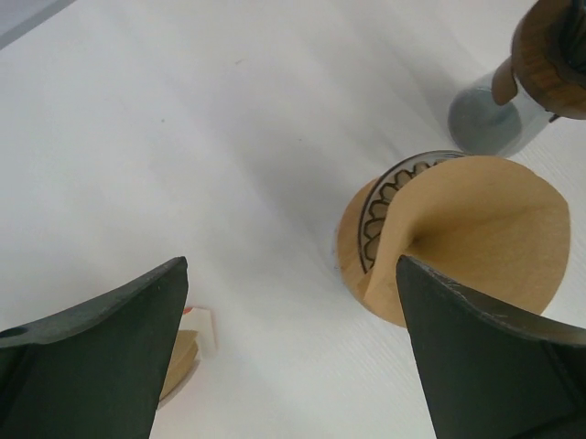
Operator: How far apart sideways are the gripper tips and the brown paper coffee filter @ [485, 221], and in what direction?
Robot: Probably 12.9 centimeters right.
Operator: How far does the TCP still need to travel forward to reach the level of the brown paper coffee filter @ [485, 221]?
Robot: Roughly 7.0 centimeters ahead of the tips.
